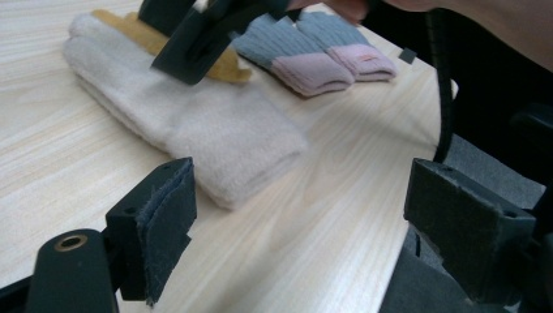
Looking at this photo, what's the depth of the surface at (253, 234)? around 167 millimeters
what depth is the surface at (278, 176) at around 196 millimeters
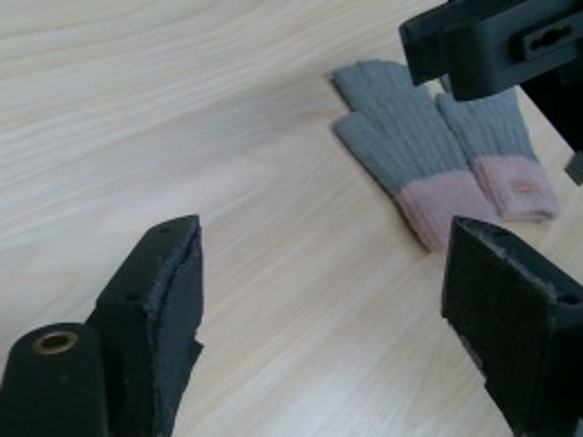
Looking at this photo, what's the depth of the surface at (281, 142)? around 315 millimeters
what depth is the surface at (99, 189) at around 245 millimeters
